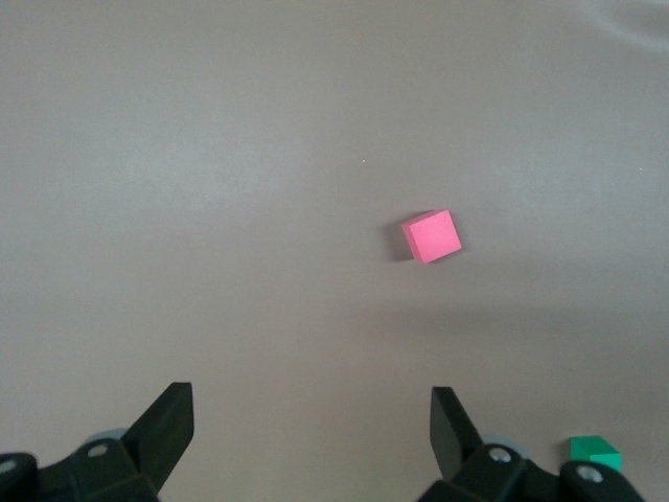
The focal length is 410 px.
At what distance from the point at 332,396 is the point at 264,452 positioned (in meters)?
0.148

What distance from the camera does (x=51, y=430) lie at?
0.650 meters

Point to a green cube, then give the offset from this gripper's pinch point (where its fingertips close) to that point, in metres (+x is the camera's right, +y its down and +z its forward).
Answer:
[595, 453], offset (0.417, 0.250, 0.470)

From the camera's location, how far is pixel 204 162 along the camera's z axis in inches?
23.99

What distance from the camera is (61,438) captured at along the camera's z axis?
2.141 feet

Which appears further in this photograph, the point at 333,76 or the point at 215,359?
the point at 215,359

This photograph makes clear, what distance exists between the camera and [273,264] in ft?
2.067

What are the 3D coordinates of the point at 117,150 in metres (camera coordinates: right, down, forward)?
(-0.330, -0.158, 0.604)

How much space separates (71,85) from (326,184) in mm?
402

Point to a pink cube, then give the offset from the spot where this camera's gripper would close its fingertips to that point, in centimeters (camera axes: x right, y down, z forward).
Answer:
(433, 235), offset (14.5, -9.0, 40.8)

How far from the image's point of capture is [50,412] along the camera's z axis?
2.121 feet

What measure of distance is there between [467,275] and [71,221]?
2.029 feet

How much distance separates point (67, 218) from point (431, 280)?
1.866 feet

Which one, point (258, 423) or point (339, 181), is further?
point (258, 423)

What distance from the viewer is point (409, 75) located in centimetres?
60.4

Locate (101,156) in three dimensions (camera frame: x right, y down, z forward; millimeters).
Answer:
(-354, -149, 604)

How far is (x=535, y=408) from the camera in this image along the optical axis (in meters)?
0.669

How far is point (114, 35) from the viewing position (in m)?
0.585
